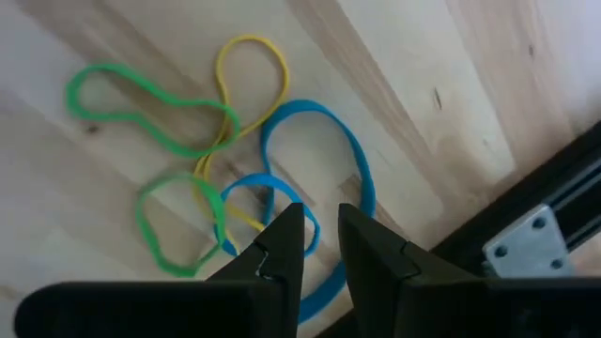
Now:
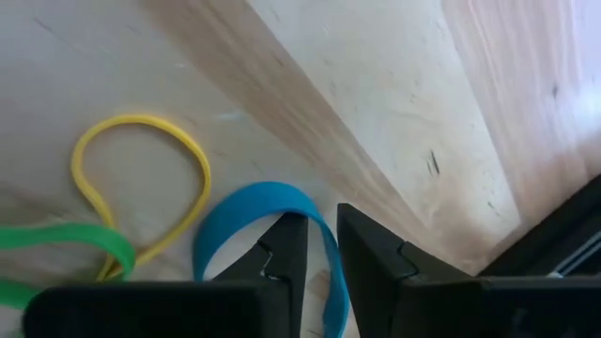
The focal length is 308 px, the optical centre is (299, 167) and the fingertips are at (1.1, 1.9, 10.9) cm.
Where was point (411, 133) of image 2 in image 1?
[421, 74]
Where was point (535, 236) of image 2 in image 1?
[527, 184]
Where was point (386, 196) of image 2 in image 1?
[401, 119]
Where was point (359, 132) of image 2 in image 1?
[383, 67]
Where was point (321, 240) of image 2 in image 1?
[351, 152]
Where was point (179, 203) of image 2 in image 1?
[267, 99]
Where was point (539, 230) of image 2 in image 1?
[530, 179]
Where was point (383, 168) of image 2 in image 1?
[400, 97]
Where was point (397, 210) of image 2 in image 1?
[410, 134]
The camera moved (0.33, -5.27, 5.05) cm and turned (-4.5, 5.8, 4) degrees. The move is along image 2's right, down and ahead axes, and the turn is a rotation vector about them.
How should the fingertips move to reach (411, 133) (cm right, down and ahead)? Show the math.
In image 1: (421, 74)
Lens distortion: small
With the camera's turn undone = (421, 74) rotated by (4.5, -5.8, -4) degrees = (382, 43)
Disparity in y = 43 - 133 = -90 px
Pixels from centre = 43 - 167 = -124 px
Depth = (focal length · move down - pixels from centre · move ahead) / disparity = (308 · (-5.27) - (-124) · 5.05) / (-90) = (-1623.16 - (-626.2)) / (-90) = -996.96 / (-90) = 11.1 cm
Right of the camera = (x - centre x) · depth / focal length = (411 - 299) · 11.1 / 308 = 4.0 cm
Down from the camera = (y - centre y) · depth / focal length = (133 - 167) · 11.1 / 308 = -1.2 cm
From the fingertips = (right, down, depth) - fingertips = (4.0, -1.2, 11.1) - (1.1, 1.9, 10.9) = (2.9, -3.1, 0.2) cm
Would closing now pinch that exact spot? no
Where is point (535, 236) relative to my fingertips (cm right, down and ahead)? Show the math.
In image 1: (527, 184)
Lens distortion: small
With the camera's turn undone = (527, 184) rotated by (4.5, -5.8, -4) degrees = (482, 146)
Disparity in y = 146 - 236 = -90 px
Pixels from centre = 146 - 167 = -21 px
Depth = (focal length · move down - pixels from centre · move ahead) / disparity = (308 · (-5.27) - (-21) · 5.05) / (-90) = (-1623.16 - (-106.05)) / (-90) = -1517.11 / (-90) = 16.9 cm
Right of the camera ≈ 13.2 cm
Down from the camera ≈ 3.8 cm
From the fingertips = (right, down, depth) - fingertips = (13.2, 3.8, 16.9) - (1.1, 1.9, 10.9) = (12.1, 1.9, 6.0) cm
Would closing now pinch that exact spot? no
